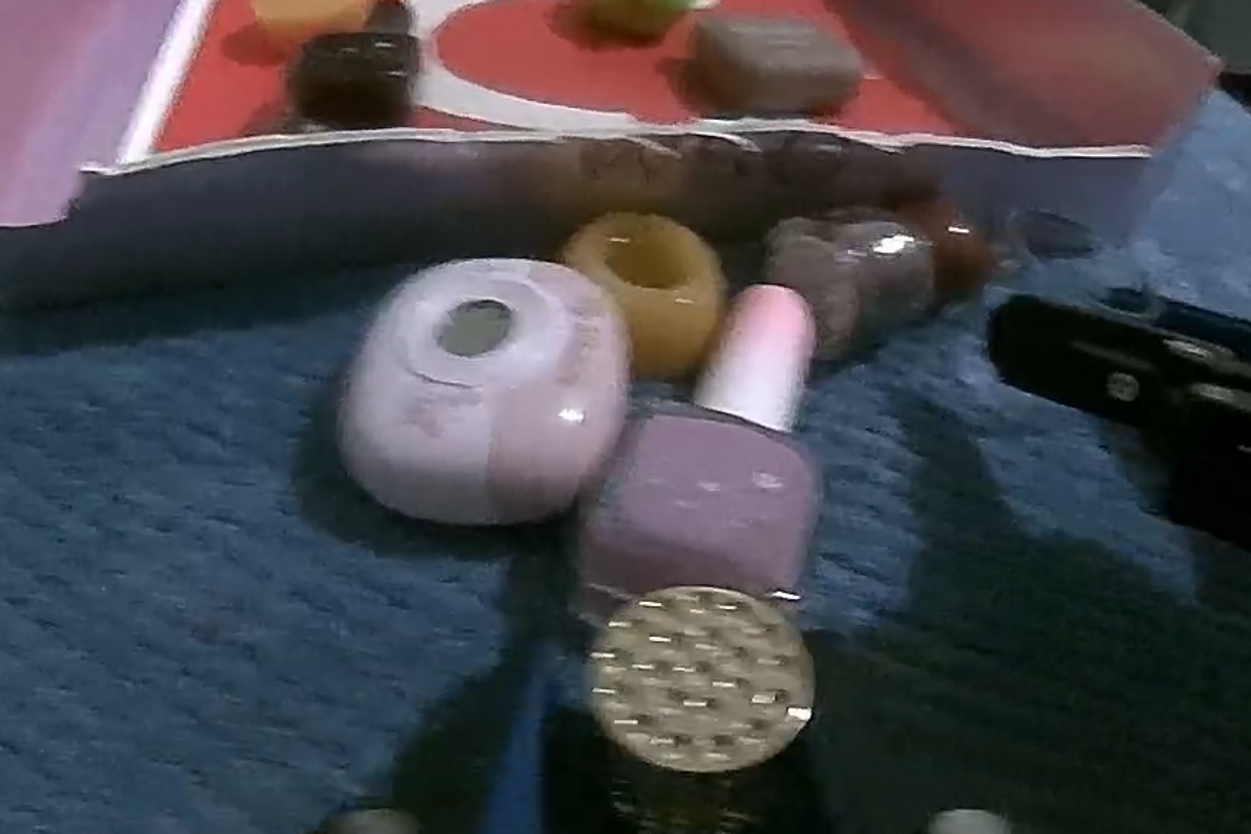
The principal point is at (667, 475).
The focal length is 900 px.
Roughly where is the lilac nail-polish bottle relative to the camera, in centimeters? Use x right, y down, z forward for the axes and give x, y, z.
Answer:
(0.6, 1.0, 13.4)
